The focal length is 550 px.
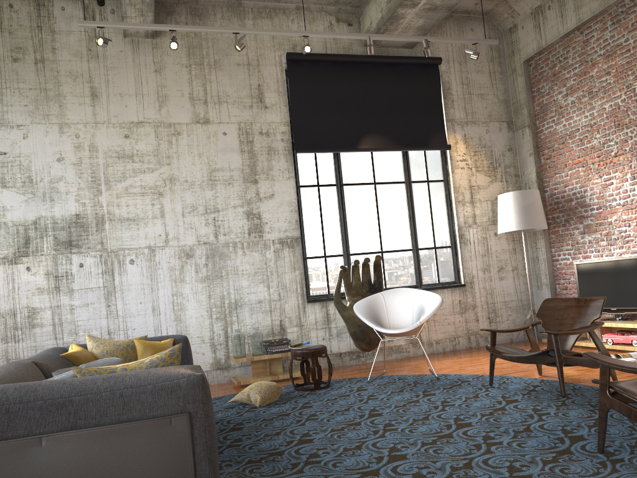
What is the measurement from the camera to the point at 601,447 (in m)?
3.22

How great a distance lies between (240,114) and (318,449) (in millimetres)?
5153

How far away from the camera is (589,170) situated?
7.65m

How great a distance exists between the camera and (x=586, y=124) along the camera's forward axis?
7648 mm

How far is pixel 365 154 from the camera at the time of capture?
8.27 meters

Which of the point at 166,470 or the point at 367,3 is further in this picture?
the point at 367,3

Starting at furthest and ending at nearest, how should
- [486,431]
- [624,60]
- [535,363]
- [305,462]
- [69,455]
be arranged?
[624,60] > [535,363] > [486,431] > [305,462] > [69,455]

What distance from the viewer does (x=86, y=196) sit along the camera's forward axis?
23.0 ft

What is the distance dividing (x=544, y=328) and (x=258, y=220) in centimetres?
392

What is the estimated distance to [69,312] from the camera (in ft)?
22.4

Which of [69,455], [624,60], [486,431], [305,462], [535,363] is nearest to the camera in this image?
[69,455]

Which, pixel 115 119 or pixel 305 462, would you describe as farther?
pixel 115 119

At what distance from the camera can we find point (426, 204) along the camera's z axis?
8496mm

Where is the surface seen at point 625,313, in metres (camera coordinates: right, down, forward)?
(3.83, 0.71, 6.88)

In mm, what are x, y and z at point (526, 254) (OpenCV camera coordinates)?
(3330, -31, 8823)

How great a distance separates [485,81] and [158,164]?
17.4 ft

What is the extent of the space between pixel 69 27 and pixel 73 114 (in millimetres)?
1145

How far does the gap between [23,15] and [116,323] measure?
4.07 m

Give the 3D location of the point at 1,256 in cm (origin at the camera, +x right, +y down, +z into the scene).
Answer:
(-383, 0, 667)

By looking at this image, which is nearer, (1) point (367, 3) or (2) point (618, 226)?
(2) point (618, 226)

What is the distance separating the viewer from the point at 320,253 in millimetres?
7938

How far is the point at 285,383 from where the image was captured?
6.83 m

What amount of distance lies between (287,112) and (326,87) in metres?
0.72
